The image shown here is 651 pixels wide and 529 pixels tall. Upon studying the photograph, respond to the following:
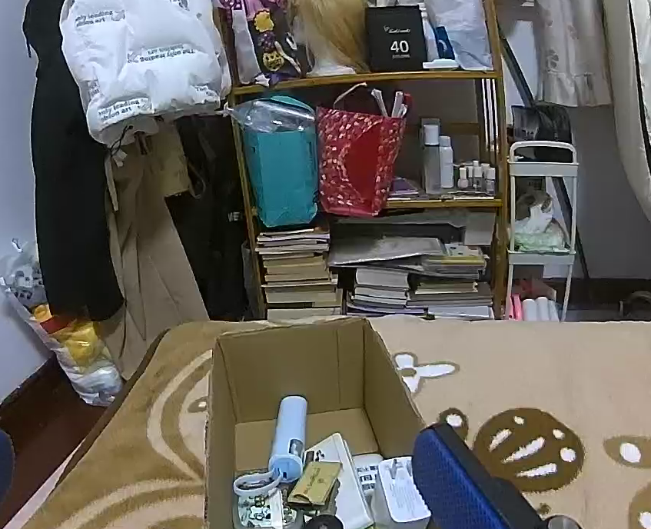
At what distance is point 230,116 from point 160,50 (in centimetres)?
28.7

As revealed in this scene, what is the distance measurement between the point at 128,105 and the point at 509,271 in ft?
3.285

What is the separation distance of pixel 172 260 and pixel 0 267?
0.446m

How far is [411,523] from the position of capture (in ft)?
0.858

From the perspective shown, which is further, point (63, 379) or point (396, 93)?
point (63, 379)

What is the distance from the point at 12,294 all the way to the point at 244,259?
2.038ft

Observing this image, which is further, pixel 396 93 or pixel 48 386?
pixel 48 386

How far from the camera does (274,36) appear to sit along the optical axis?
1065 mm

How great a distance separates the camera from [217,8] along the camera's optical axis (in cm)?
102.2

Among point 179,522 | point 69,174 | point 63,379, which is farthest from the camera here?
point 63,379

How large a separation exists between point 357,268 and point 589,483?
0.960 meters

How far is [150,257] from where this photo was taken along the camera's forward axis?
1147mm

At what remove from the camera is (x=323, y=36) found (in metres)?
1.108

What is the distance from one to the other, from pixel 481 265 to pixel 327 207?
0.461 metres

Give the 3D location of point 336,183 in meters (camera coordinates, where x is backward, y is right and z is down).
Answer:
(-1.123, 0.029, -0.192)

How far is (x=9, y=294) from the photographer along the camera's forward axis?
964 mm

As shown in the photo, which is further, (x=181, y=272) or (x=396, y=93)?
(x=181, y=272)

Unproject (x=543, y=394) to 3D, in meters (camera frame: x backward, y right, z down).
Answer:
(-0.475, 0.249, 0.135)

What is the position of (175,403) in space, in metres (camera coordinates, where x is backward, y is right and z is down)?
(-0.526, -0.174, 0.165)

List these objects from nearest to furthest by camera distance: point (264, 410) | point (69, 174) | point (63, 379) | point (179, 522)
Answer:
point (179, 522) < point (264, 410) < point (69, 174) < point (63, 379)

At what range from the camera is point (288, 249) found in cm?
123.0

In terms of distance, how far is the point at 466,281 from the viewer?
4.240 feet

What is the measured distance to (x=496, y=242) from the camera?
4.053ft
